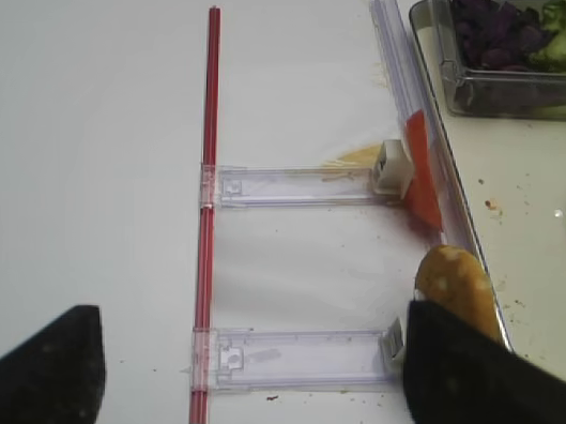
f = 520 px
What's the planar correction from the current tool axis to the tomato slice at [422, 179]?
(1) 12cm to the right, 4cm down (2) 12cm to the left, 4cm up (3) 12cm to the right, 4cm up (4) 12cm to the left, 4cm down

1

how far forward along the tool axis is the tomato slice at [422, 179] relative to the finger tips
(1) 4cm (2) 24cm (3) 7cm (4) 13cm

2

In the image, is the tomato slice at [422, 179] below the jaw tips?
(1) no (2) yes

1

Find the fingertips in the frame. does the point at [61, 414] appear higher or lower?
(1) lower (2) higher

1

